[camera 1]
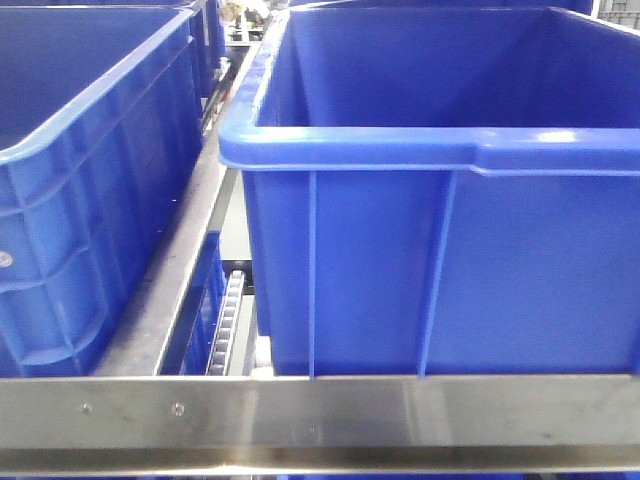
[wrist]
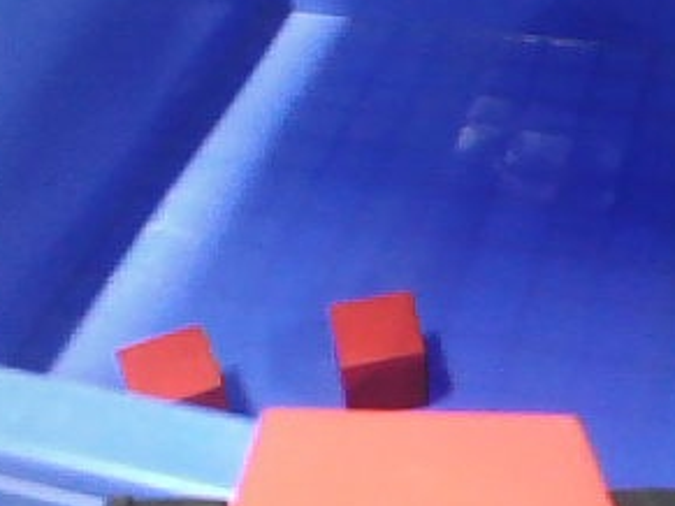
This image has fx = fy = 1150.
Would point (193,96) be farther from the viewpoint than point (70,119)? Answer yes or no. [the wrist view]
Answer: Yes.
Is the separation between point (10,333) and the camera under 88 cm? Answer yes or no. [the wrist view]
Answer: Yes.
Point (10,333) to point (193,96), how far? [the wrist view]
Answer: Just about 20.0 cm.
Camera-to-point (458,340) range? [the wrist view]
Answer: It's roughly 50.6 cm from the lens.
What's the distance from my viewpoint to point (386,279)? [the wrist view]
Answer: Around 54.0 cm.
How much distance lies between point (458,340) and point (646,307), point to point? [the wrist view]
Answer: Roughly 8.8 cm.
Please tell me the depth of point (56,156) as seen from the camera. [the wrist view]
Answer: It's roughly 53.8 cm from the lens.
